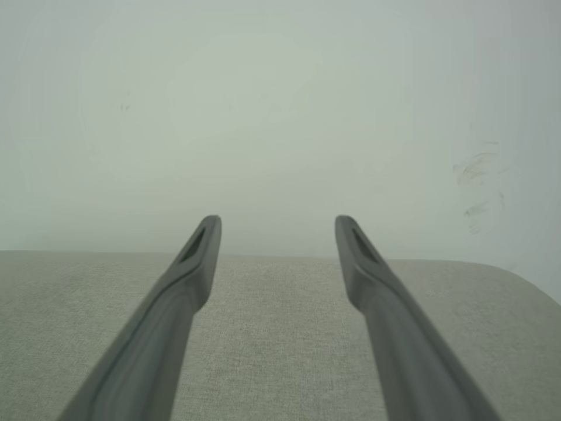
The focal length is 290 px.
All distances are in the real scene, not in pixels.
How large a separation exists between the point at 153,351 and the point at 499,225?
0.75 metres

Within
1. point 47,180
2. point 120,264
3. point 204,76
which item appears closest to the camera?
point 120,264

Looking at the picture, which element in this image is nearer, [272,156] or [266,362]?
[266,362]

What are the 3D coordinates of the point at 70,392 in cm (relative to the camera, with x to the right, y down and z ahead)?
(-19.2, 16.6, 24.8)

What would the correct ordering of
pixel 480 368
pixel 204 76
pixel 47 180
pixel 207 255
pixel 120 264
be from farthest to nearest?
1. pixel 47 180
2. pixel 204 76
3. pixel 120 264
4. pixel 480 368
5. pixel 207 255

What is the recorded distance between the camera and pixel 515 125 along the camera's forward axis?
0.55 m

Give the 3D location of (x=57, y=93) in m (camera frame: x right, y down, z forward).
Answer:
(-0.495, -0.259, 0.602)

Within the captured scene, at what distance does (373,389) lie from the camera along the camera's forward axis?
0.25 metres

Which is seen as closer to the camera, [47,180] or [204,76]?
[204,76]

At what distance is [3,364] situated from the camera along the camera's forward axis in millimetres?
272

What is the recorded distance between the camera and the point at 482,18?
49.2 cm

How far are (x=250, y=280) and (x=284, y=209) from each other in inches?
10.28

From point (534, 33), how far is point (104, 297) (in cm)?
82.8

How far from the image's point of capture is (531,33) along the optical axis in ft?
1.61

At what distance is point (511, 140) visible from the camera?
0.56 meters

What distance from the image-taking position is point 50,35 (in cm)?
56.1

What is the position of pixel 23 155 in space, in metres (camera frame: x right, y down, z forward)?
(-0.629, -0.134, 0.660)

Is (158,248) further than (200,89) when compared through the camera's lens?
Yes

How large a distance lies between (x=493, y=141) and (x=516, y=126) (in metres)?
0.05

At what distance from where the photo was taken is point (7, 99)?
615mm

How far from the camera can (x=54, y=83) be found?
0.59 m

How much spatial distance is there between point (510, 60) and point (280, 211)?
0.53 meters

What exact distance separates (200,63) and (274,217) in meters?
0.36
